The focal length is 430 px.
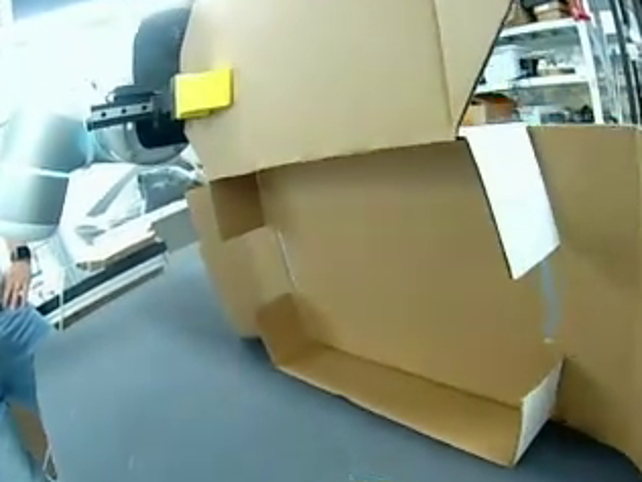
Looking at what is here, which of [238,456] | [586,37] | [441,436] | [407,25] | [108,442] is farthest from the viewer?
[586,37]

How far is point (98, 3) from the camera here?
2.473 m

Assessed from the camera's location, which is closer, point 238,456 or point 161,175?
point 238,456

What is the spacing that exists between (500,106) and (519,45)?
0.470 metres

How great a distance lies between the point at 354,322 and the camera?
0.273 meters

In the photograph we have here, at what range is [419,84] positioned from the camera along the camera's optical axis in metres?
0.124

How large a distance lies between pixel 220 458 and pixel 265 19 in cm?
23.1

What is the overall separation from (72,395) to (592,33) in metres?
2.890

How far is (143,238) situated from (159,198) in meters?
1.675

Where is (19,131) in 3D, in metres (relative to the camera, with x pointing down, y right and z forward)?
(-0.135, -0.323, 0.367)

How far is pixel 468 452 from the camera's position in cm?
17.3

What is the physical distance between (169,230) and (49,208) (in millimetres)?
1477

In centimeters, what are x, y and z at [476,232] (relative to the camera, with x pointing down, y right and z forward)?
(-0.5, 6.5, 17.4)

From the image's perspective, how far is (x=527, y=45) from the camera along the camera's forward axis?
2.399m

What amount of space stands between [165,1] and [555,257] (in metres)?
3.662

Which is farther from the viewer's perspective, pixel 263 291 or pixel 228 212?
pixel 263 291

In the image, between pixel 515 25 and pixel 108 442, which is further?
pixel 515 25

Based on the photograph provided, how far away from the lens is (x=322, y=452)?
202 millimetres

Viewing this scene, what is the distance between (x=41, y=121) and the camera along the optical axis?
383 millimetres

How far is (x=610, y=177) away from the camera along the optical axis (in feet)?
0.373

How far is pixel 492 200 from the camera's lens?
0.396ft

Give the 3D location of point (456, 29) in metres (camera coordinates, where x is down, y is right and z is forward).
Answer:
(-0.062, 0.036, 0.107)

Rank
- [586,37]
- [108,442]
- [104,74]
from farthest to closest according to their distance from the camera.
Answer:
[104,74] > [586,37] > [108,442]
